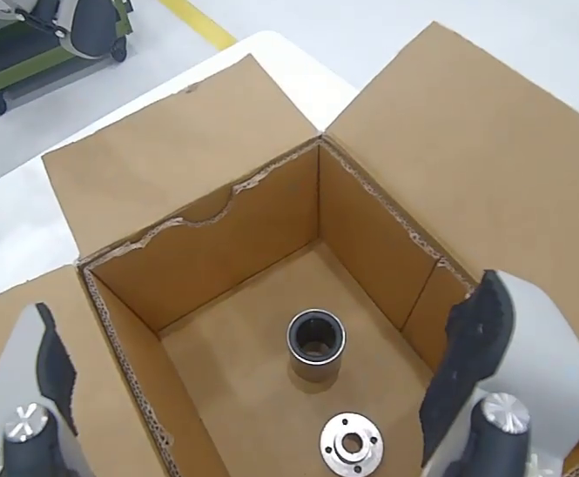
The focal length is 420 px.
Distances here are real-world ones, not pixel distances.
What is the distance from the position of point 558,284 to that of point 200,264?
11.35 inches

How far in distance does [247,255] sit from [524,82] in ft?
0.91

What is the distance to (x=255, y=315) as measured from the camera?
0.44m

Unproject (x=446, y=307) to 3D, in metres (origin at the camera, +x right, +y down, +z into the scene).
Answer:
(0.119, 0.054, 0.322)

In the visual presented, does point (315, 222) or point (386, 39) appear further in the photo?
point (386, 39)

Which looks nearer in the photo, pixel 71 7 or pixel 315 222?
pixel 71 7

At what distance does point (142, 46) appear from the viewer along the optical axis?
1.82 metres

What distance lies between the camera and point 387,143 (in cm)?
33.9

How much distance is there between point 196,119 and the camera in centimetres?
38.4

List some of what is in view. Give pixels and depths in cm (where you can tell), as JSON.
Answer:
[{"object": "dark metal ring", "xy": [317, 346]}, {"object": "flat silver flange", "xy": [349, 446], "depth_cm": 36.3}, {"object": "open cardboard box", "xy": [565, 203], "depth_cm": 26.5}]

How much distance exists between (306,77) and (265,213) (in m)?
0.33

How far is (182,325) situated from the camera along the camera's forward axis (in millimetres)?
440

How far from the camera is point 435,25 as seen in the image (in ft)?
1.13

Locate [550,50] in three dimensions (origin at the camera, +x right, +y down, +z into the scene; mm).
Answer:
(1029, -745, 1711)

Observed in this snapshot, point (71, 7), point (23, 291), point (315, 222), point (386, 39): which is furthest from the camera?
point (386, 39)

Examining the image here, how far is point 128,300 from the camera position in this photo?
14.56 inches

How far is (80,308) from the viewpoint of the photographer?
0.957 ft

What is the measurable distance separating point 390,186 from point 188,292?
223 mm
